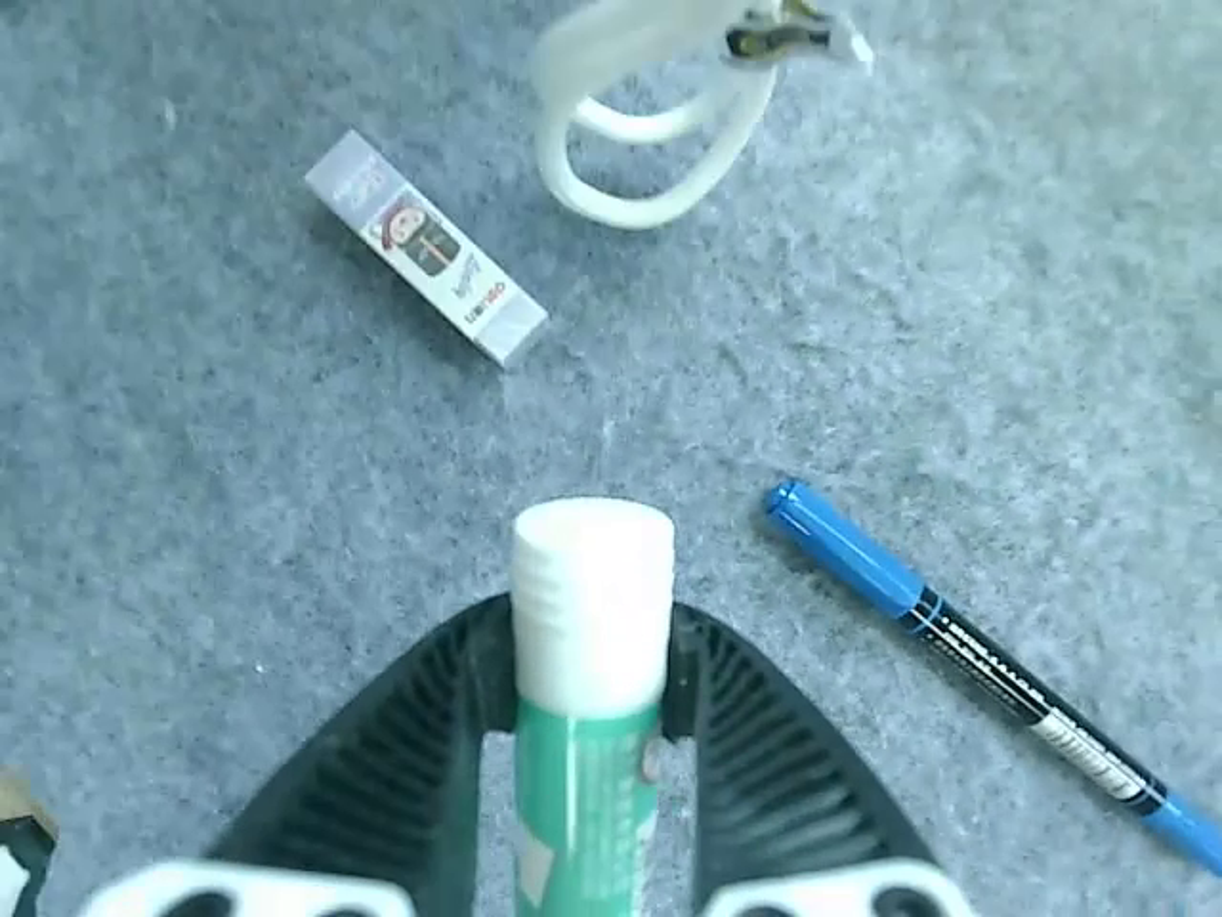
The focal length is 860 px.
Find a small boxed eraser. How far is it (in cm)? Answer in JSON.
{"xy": [424, 247], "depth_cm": 19.1}
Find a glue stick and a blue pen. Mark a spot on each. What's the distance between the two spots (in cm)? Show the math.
Glue stick: at (594, 575), depth ≈ 10.8 cm
Blue pen: at (974, 660), depth ≈ 19.8 cm
Difference in the image plane ≈ 8.9 cm
Depth difference = 19.8 − 10.8 = 9.0 cm
Distance = √(difference in the image plane² + depth difference²) = √(8.9² + 9.0²) = 12.7 cm
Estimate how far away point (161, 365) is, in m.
0.203
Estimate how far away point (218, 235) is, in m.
0.204
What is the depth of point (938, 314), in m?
0.210
